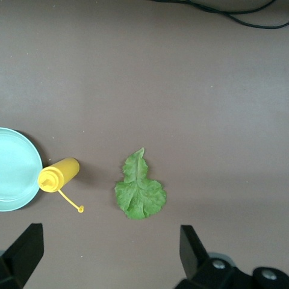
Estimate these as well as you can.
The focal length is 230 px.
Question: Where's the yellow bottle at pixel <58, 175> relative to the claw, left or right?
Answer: left

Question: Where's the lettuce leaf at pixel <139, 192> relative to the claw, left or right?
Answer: right

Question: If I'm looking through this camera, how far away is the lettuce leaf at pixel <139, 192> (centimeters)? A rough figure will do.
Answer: 55

